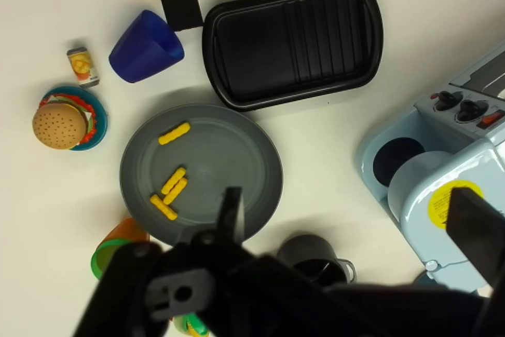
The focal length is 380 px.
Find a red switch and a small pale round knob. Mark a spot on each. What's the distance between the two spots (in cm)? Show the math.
Red switch: pixel (491, 119), depth ~ 43.2 cm
Small pale round knob: pixel (432, 265), depth ~ 46.8 cm
Difference across the image ~ 18.4 cm
Depth difference = 46.8 - 43.2 = 3.6 cm
Total distance = sqrt(difference across the image**2 + depth difference**2) = sqrt(18.4**2 + 3.6**2) = 18.7 cm
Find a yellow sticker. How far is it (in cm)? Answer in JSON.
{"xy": [437, 207], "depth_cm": 44.0}
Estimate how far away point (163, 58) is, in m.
0.510
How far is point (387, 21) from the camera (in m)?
0.566
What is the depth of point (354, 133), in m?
0.623
